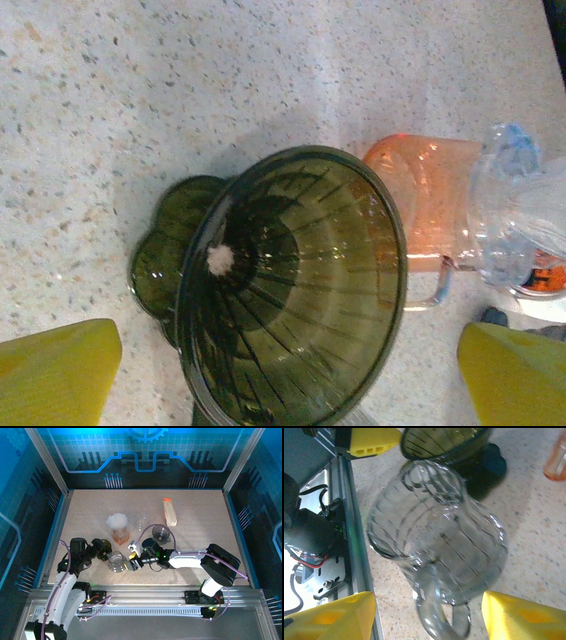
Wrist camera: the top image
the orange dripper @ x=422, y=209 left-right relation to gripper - Right.
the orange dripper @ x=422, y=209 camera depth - 0.207 m.
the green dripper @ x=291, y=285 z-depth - 0.179 m.
